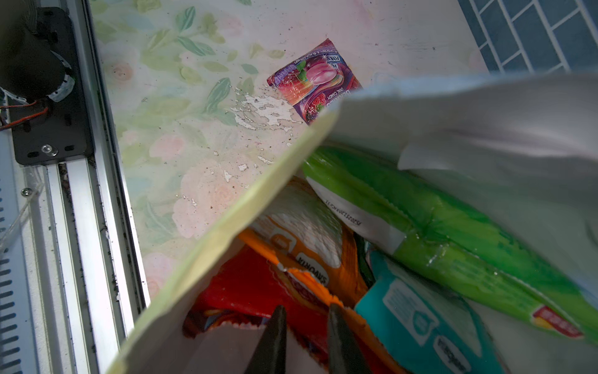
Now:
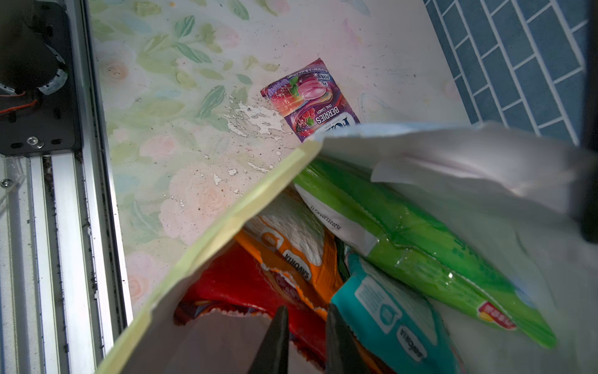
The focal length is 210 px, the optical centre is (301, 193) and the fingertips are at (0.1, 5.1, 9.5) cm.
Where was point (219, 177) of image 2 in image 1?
[229, 174]
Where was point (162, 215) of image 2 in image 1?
[175, 215]
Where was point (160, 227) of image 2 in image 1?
[174, 227]
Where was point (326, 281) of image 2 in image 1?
[346, 285]
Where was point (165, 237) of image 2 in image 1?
[179, 237]
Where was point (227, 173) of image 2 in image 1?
[237, 169]
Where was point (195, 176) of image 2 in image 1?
[205, 174]
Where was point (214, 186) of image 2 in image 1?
[225, 183]
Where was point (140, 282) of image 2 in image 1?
[159, 283]
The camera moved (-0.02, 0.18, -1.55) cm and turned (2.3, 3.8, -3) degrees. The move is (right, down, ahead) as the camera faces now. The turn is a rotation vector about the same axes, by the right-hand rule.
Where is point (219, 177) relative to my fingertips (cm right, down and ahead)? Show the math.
Same point in image 1: (229, 174)
Lens distortion: small
Without the rotation = (229, 174) rotated by (-2.3, -3.8, 3) degrees = (214, 178)
Disparity in x = 214 − 219 = -5 px, too small to triangulate
Depth ≈ 31.2 cm
Right of the camera ≈ -12.2 cm
Down from the camera ≈ -2.2 cm
Offset = (right, down, depth) − fingertips = (-12.2, -2.2, 31.2) − (0.1, 5.1, 9.5) = (-12.3, -7.3, 21.7) cm
Would closing now pinch that exact spot? no
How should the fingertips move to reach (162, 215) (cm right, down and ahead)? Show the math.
Same point in image 1: (175, 215)
Lens distortion: small
Without the rotation = (175, 215) rotated by (-2.3, -3.8, 3) degrees = (153, 217)
Disparity in x = 153 − 162 = -9 px, too small to triangulate
Depth ≈ 28.3 cm
Right of the camera ≈ -18.8 cm
Down from the camera ≈ 2.7 cm
Offset = (right, down, depth) − fingertips = (-18.8, 2.7, 28.3) − (0.1, 5.1, 9.5) = (-18.9, -2.4, 18.8) cm
Would closing now pinch that exact spot? no
